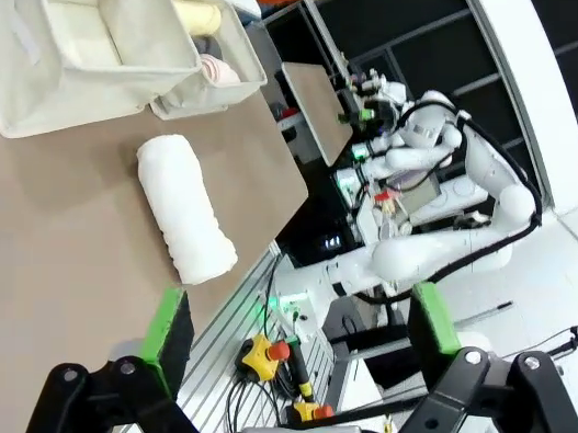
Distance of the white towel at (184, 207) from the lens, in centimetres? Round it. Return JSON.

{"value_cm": 51}

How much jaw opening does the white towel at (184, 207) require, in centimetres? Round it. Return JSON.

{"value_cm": 8}

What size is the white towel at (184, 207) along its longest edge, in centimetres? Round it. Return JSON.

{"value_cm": 20}

